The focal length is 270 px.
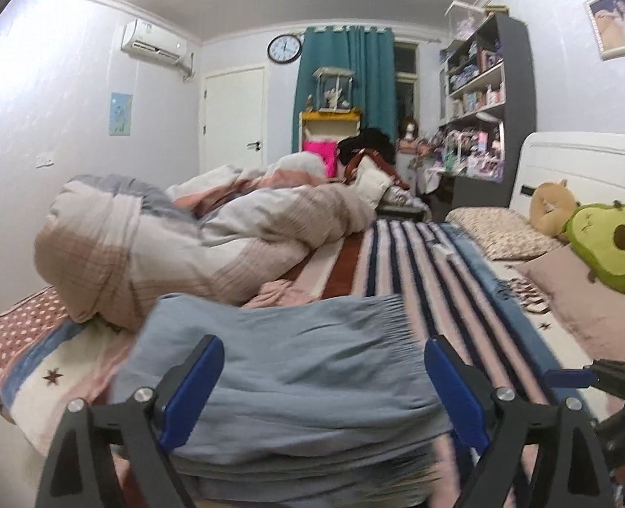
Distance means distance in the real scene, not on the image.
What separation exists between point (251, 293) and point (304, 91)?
2.811m

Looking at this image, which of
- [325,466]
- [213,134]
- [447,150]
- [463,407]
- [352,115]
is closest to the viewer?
[463,407]

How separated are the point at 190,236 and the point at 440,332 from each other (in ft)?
1.807

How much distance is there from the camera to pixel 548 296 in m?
0.571

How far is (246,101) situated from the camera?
293.8cm

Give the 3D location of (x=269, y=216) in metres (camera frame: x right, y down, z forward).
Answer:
(-0.116, -0.102, 0.728)

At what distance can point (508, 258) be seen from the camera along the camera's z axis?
843mm

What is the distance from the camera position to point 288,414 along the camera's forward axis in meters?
0.162

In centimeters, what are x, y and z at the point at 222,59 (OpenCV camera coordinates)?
(-119.7, -252.2, 273.7)

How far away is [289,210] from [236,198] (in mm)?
154

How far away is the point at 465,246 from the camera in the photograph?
1.021 m

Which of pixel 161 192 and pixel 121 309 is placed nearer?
pixel 121 309

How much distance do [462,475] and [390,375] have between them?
0.200 metres

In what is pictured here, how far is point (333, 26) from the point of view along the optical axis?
92.62 inches

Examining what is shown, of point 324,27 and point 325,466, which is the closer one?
point 325,466

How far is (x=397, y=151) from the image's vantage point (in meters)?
2.819

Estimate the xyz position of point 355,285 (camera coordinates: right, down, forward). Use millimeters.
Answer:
(115, 83, 719)

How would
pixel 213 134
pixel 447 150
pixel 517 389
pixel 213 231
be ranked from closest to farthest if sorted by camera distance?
pixel 517 389 → pixel 213 231 → pixel 447 150 → pixel 213 134

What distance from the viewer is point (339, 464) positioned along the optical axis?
0.154 meters

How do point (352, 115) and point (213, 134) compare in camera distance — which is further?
point (213, 134)

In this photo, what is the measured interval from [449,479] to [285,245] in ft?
2.216

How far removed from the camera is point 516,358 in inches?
15.56

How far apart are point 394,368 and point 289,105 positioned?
326.2cm
